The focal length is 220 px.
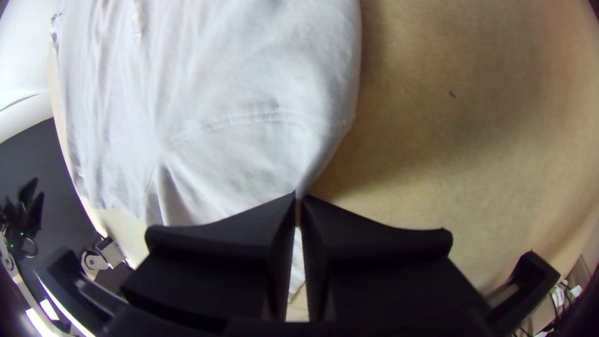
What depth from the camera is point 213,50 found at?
9.8 cm

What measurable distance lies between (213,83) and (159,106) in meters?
0.053

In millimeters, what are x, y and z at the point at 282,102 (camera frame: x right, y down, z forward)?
(-7, -18, 95)

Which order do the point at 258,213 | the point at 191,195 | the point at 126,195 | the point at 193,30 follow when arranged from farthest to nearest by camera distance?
the point at 126,195 > the point at 191,195 > the point at 193,30 > the point at 258,213

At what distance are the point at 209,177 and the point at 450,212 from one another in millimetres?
142

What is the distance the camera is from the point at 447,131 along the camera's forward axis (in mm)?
81

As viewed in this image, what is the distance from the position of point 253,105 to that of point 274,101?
0.038 ft

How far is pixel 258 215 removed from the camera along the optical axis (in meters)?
0.067

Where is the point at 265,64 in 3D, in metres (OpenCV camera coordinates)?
(-0.015, -0.035, 0.092)

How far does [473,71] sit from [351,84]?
0.193 ft

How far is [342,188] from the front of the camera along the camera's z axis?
0.106 meters

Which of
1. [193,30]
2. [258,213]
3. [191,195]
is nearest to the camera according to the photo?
[258,213]

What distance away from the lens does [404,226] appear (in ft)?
0.336

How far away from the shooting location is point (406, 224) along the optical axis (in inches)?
4.00

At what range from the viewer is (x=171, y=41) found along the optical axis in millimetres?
106

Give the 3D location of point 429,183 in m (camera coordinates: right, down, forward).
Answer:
(0.065, 0.021, 0.091)

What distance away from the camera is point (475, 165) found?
0.262 feet

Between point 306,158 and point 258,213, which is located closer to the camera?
point 258,213

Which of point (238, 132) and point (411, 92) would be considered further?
point (238, 132)

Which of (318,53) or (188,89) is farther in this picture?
(188,89)

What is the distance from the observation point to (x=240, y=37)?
9.1cm

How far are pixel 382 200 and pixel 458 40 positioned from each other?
86 millimetres
